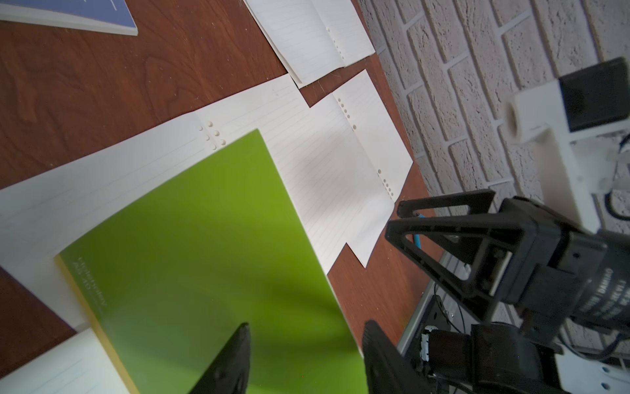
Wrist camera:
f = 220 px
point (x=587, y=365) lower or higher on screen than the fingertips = lower
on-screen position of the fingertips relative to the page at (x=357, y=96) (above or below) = below
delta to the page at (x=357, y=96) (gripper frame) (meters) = 0.083 right, 0.066 up, 0.363 forward
